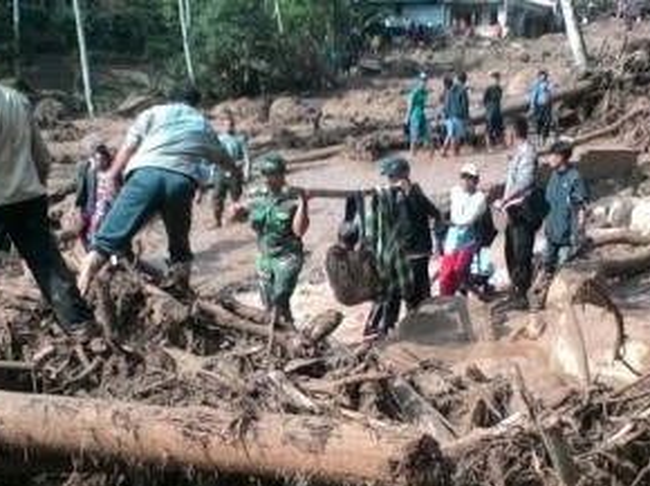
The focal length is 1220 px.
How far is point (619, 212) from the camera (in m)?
13.35
